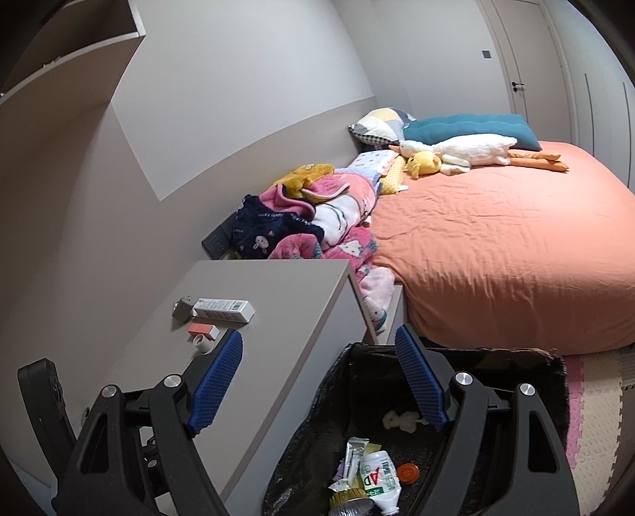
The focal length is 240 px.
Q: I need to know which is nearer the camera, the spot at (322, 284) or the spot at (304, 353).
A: It looks like the spot at (304, 353) is nearer.
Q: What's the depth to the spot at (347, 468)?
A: 34.3 cm from the camera.
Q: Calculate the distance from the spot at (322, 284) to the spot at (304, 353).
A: That's roughly 12.3 cm.
